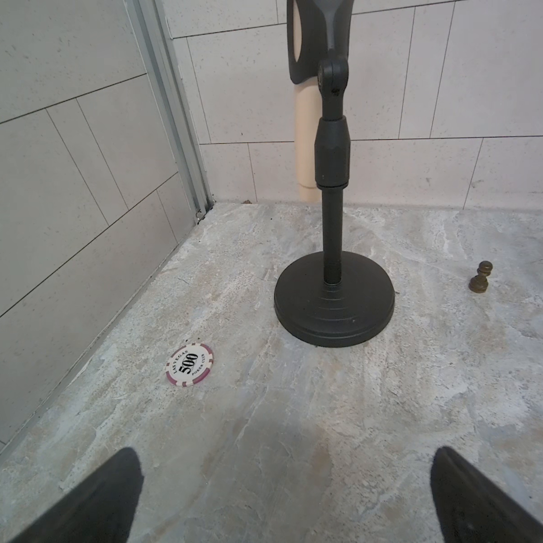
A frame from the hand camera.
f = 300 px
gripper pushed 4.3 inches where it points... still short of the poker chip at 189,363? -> yes
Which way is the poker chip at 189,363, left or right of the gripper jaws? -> left
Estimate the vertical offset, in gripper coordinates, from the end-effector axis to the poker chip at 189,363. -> down by 3.3 inches
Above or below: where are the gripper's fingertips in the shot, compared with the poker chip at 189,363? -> below
